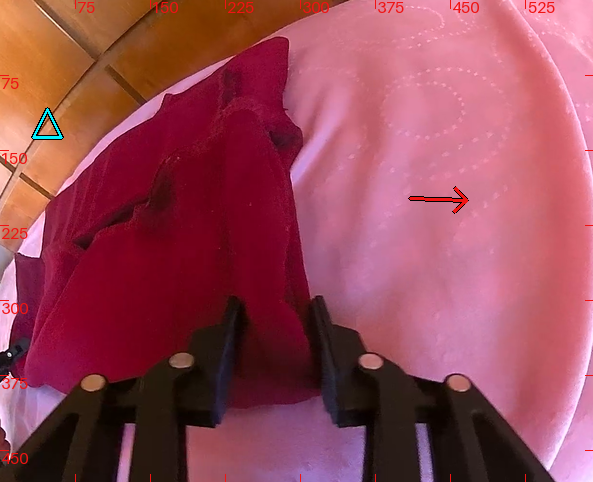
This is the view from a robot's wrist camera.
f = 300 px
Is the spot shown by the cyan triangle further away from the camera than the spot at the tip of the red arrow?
yes

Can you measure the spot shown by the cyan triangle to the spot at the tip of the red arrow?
67.9 centimetres

